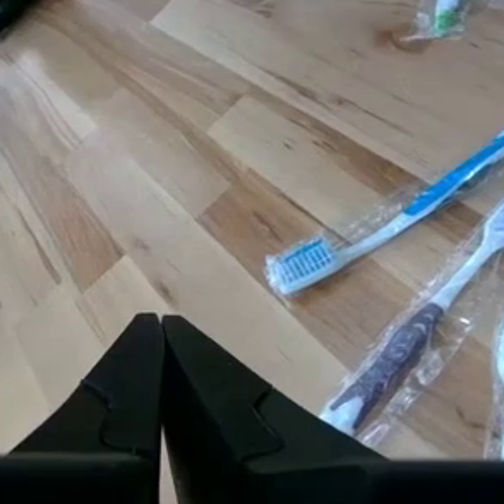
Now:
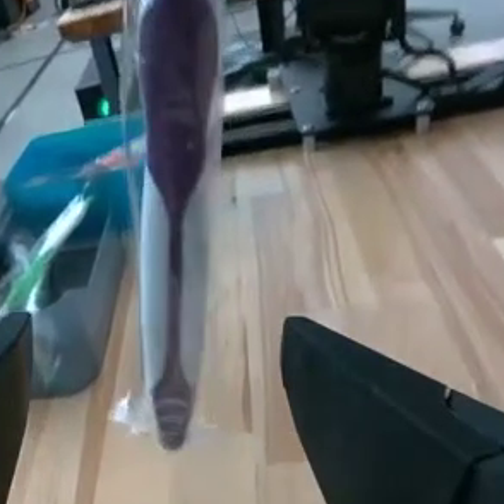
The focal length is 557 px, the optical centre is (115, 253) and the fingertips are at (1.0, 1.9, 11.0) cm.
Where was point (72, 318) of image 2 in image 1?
out of view
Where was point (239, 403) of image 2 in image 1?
[42, 267]
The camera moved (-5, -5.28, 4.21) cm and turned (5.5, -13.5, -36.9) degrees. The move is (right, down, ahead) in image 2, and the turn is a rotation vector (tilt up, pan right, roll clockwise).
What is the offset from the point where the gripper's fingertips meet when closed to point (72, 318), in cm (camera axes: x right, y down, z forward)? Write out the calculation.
In image 1: out of view, so can't triangulate
Estimated depth ≈ 37.4 cm
Right of the camera = (x - centre x) × depth / focal length = (72 - 115) × 37.4 / 557 = -2.9 cm
Down from the camera = (y - centre y) × depth / focal length = (318 - 253) × 37.4 / 557 = 4.4 cm
Offset = (right, down, depth) - fingertips = (-2.9, 4.4, 37.4) - (1.0, 1.9, 11.0) = (-3.9, 2.5, 26.4) cm
Is that point where the fingertips would close? no
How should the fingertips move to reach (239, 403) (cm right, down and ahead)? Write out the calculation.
In image 1: (42, 267)
Lens distortion: small
Corrected for the turn = (42, 267) rotated by (-5.5, 13.5, 36.9) degrees = (154, 311)
Parallax in y = 311 - 403 = -92 px
Pixels from centre = 311 - 253 = 58 px
Depth = (focal length × move down - pixels from centre × move ahead) / parallax = (557 × (-5.28) - 58 × 4.21) / (-92) = (-2940.96 - 244.18) / (-92) = -3185.14 / (-92) = 34.6 cm
Right of the camera = (x - centre x) × depth / focal length = (239 - 115) × 34.6 / 557 = 7.7 cm
Down from the camera = (y - centre y) × depth / focal length = (403 - 253) × 34.6 / 557 = 9.3 cm
Offset = (right, down, depth) - fingertips = (7.7, 9.3, 34.6) - (1.0, 1.9, 11.0) = (6.7, 7.4, 23.6) cm
Is that point where the fingertips would close? no
